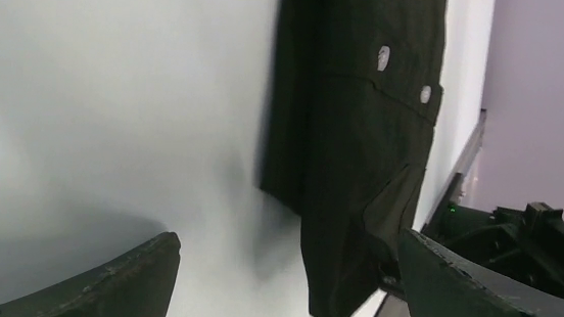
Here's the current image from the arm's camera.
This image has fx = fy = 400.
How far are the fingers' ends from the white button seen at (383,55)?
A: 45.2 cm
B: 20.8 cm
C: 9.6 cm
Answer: C
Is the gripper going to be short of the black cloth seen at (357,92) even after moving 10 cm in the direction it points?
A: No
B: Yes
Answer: A
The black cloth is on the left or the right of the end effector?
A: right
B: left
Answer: A
